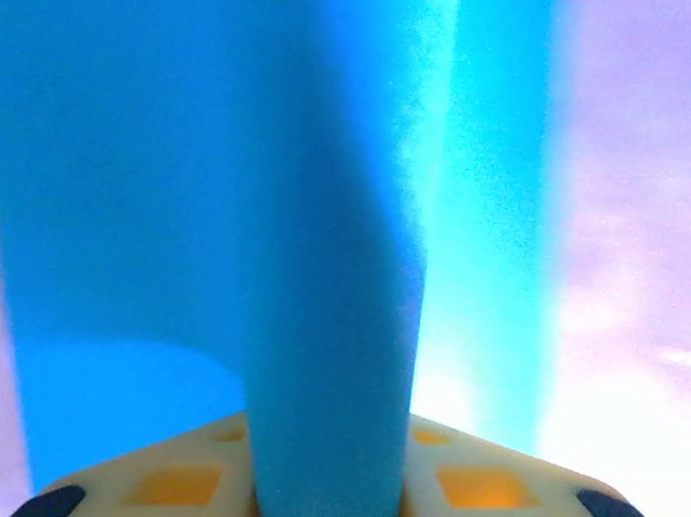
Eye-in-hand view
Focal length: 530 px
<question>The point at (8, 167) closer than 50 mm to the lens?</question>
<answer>no</answer>
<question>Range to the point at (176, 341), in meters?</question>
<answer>0.11 m</answer>
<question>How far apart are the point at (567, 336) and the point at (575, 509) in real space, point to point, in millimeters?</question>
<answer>74 mm</answer>
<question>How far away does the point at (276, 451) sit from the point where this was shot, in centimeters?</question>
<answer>6 cm</answer>
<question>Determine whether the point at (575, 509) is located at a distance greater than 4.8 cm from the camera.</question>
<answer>yes</answer>
